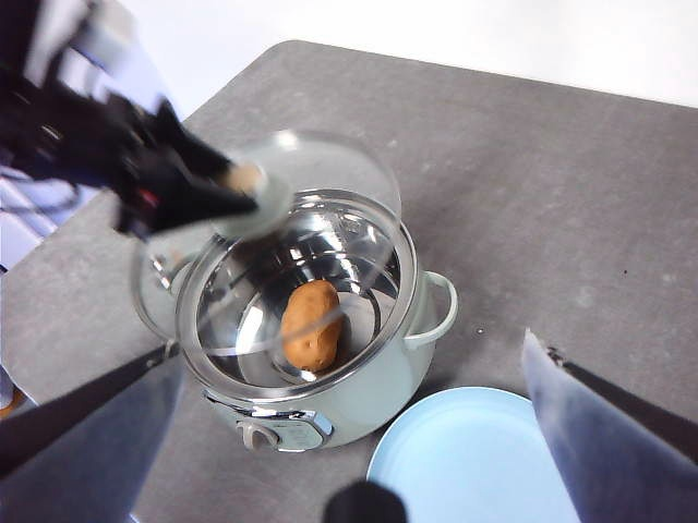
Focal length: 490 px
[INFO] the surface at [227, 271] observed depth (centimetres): 52.1
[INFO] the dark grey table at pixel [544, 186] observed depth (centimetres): 63.4
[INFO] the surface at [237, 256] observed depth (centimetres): 52.5
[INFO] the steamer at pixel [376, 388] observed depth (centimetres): 42.5
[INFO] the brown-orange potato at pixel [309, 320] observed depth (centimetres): 46.7
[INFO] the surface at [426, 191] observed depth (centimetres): 68.2
